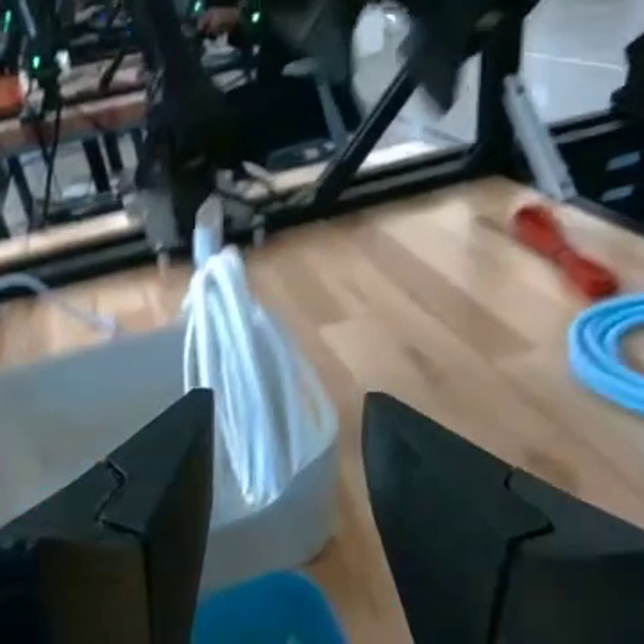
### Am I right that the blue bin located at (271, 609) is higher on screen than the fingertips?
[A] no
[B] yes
[A] no

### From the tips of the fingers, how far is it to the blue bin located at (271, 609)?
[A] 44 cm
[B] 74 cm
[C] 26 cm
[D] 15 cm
[D] 15 cm

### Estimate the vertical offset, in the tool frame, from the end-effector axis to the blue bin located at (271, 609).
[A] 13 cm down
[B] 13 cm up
[A] 13 cm down

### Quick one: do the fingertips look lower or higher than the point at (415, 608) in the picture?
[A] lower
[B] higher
[B] higher

